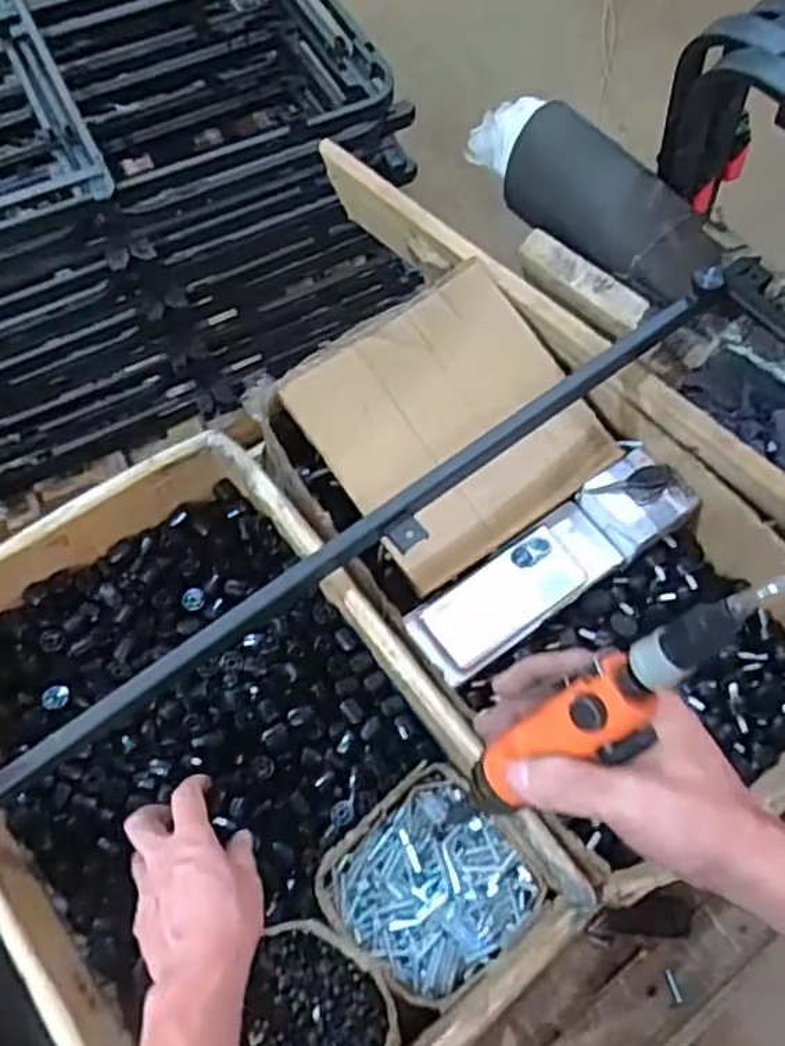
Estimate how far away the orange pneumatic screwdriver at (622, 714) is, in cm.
41.4
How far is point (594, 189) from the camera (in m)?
0.86
